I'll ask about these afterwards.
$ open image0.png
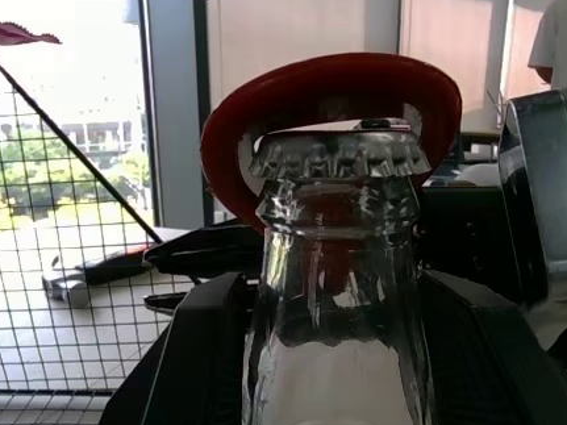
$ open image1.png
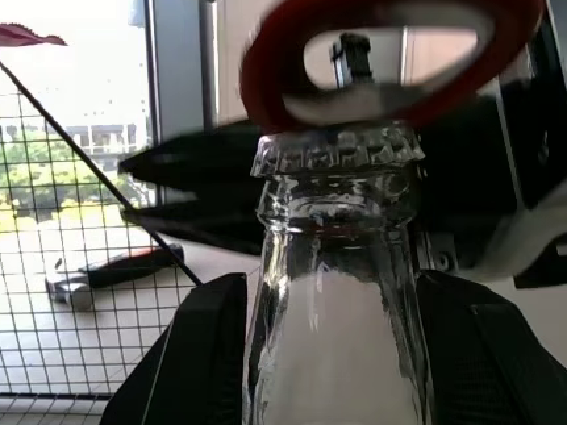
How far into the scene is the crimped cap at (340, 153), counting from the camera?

3.3 inches

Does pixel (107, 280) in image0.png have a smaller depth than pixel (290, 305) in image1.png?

no

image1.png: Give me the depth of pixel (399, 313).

3.5 inches

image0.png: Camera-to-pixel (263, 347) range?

3.7 inches

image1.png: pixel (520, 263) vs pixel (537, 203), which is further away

pixel (520, 263)

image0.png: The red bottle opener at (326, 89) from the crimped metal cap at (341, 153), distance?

0.4 inches

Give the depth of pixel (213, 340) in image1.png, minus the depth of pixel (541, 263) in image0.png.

-0.9 inches

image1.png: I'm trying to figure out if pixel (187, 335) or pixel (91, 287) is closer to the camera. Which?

pixel (187, 335)

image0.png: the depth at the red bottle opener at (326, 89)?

3.1 inches

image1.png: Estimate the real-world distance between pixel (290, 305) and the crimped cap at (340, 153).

1.1 inches

